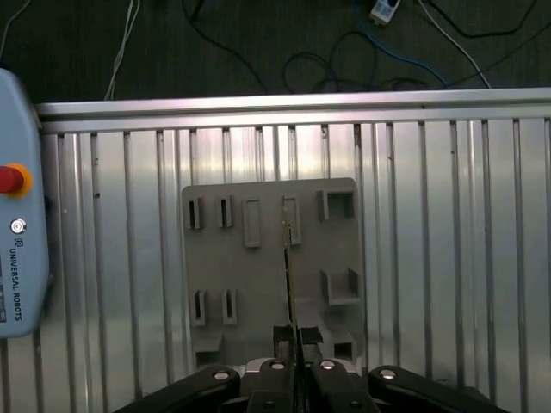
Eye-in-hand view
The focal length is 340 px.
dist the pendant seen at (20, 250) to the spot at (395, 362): 0.453m
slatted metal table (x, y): (438, 257)
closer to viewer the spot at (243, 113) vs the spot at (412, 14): The spot at (243, 113)
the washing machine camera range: No washing machine visible
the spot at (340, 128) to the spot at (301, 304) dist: 0.215m
